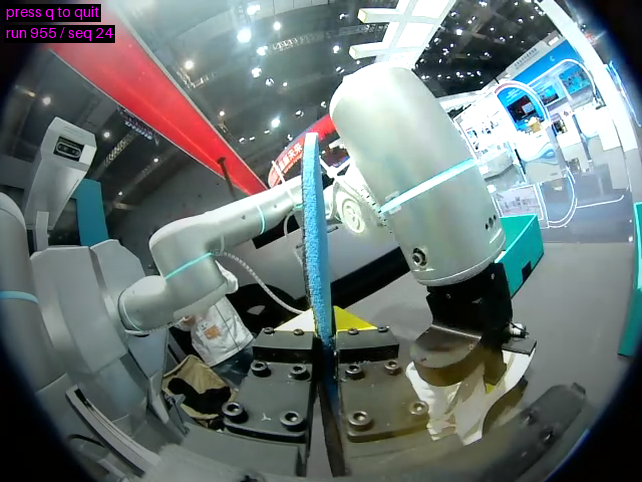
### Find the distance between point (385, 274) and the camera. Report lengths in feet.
8.8 feet.

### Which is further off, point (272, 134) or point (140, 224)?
Point (272, 134).

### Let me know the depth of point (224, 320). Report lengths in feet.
3.7 feet.

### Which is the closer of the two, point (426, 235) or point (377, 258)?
Point (426, 235).

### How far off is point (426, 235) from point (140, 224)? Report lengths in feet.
23.3 feet.

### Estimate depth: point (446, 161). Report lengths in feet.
0.4 feet.

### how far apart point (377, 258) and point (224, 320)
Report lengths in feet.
6.7 feet.

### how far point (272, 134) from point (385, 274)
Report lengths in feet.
18.6 feet.

